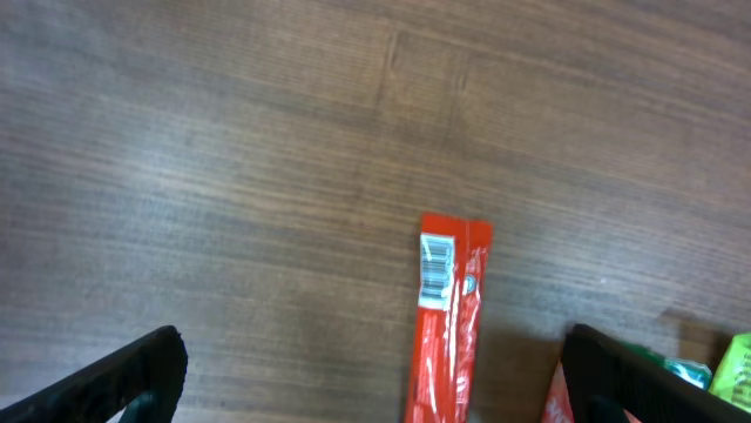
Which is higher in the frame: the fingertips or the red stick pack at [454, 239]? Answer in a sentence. In the frame, the red stick pack at [454, 239] appears higher than the fingertips.
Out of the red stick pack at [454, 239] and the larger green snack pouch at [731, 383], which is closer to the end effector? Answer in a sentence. Weighing the red stick pack against the larger green snack pouch at [731, 383], the one closer to the hand is the red stick pack.
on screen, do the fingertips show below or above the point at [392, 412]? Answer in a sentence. The fingertips appear above the point at [392, 412] in the frame.
